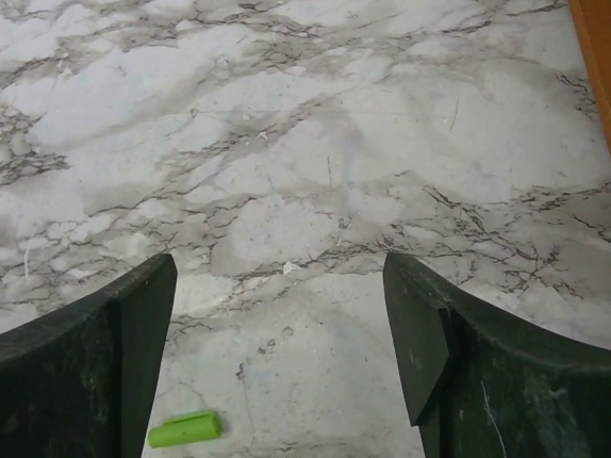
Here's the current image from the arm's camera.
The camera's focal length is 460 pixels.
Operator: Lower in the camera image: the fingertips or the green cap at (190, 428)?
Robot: The green cap at (190, 428)
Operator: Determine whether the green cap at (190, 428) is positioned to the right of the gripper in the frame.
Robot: Nope
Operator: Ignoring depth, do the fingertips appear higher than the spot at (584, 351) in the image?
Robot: Yep
